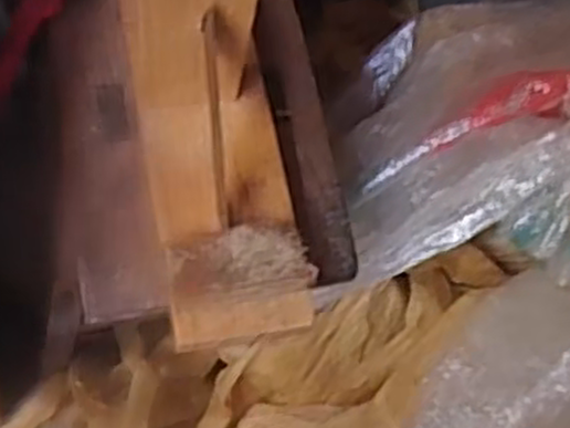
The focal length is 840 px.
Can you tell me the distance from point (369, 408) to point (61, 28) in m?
0.278

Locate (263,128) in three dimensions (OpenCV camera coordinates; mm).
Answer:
(-11, -39, 381)

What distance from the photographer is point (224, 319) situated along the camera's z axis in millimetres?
348

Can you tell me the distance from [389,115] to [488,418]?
0.164 metres

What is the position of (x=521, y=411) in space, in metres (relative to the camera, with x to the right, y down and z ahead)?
(0.116, 0.098, 0.448)

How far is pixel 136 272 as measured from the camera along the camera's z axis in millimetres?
369

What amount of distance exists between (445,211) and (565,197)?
8.8 cm

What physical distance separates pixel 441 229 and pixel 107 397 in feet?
1.078

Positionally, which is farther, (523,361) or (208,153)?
(523,361)

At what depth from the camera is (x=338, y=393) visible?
0.518 m

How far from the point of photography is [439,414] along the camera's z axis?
0.462m

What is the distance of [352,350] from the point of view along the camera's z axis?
505mm

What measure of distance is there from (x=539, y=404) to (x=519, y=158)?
12.3cm

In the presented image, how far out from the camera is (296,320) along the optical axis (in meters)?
0.354

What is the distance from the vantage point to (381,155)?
446mm

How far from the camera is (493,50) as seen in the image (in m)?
0.473

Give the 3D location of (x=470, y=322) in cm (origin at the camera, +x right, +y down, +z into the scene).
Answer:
(10.0, 5.9, 49.0)

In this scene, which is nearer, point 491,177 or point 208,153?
point 208,153

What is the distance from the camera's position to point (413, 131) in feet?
1.459

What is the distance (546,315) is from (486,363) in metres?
0.039
